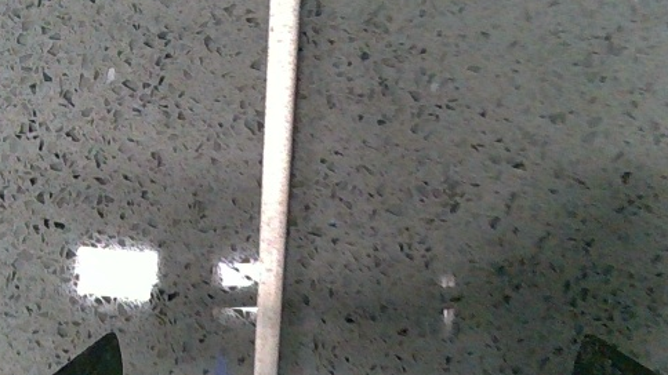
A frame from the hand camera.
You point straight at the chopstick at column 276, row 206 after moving 12 mm left and 8 mm up.
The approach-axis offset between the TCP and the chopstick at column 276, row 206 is 40 mm.
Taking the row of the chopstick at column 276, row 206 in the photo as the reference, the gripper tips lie below it.
